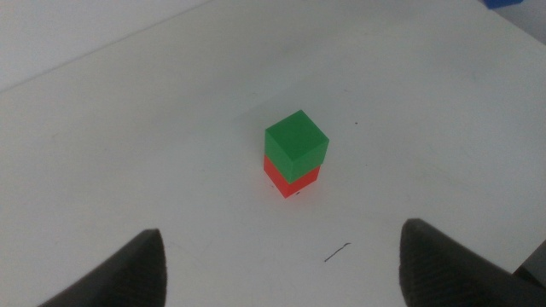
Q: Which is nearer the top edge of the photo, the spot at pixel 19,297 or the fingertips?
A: The fingertips
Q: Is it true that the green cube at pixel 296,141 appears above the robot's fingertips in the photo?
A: Yes
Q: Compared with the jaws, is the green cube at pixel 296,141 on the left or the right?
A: Right
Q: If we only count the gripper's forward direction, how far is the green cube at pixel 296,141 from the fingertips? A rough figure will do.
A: 28 cm
